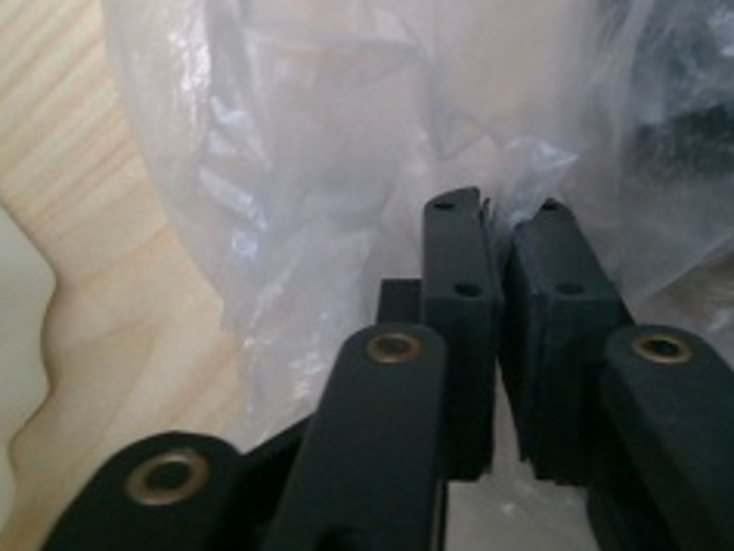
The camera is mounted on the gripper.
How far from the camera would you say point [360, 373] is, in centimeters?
7.1 cm
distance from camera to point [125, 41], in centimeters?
13.8 cm
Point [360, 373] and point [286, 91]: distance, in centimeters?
6.6 cm
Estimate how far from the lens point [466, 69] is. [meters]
0.107 m
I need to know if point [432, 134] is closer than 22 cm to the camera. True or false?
true
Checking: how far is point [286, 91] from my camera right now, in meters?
0.119 m
